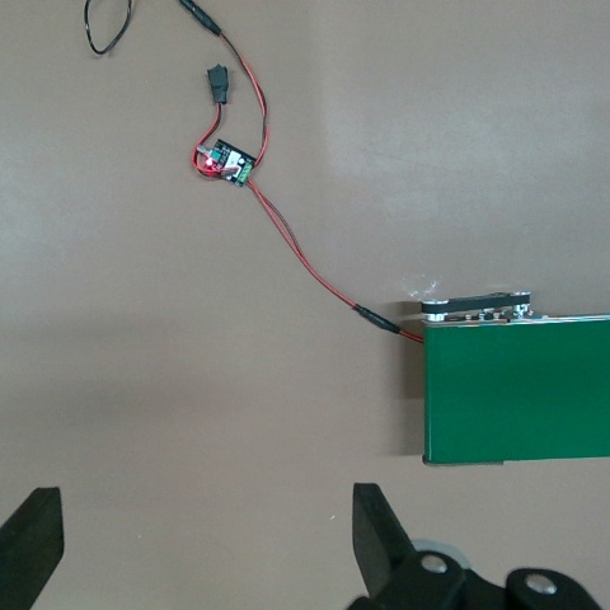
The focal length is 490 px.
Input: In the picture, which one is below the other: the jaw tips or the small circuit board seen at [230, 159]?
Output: the jaw tips
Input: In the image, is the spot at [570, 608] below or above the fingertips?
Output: below
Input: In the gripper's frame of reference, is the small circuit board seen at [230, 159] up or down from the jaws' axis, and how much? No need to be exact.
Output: up by 20 centimeters
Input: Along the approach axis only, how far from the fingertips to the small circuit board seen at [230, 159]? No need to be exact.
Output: 40 centimeters
